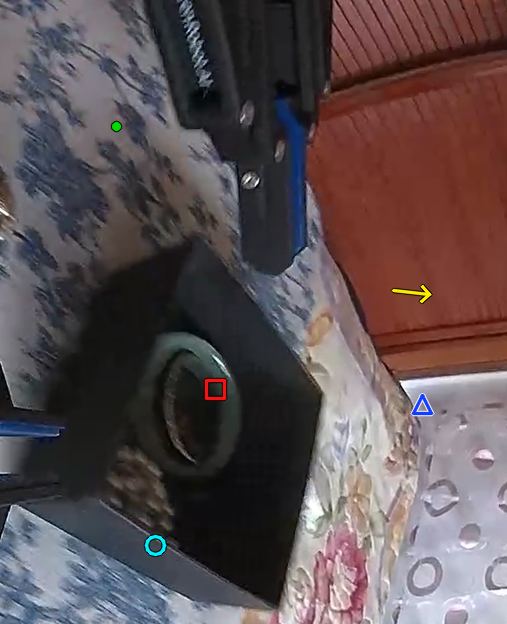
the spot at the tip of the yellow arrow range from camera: 129.4 cm
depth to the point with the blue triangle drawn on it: 235.5 cm
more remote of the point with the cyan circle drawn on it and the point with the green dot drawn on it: The point with the green dot drawn on it
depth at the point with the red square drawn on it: 27.7 cm
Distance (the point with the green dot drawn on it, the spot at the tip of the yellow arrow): 112.2 cm
